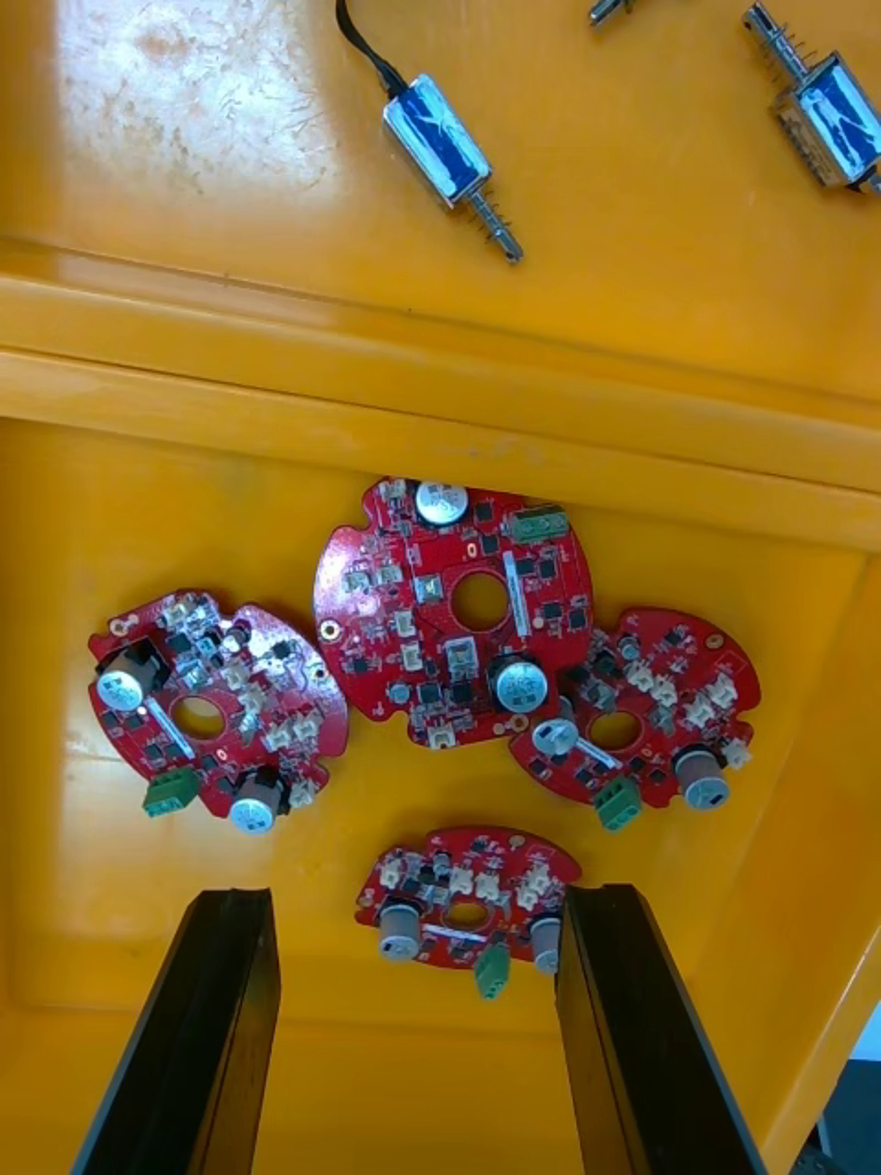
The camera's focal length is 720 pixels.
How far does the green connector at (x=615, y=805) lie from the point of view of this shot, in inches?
Roughly 10.7 inches.
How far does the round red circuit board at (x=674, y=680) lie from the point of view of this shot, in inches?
Roughly 10.1 inches.
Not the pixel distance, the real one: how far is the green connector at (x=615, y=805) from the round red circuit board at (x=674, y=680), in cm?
Roughly 5.5 centimetres.
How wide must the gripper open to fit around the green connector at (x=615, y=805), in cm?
Roughly 1.9 centimetres.
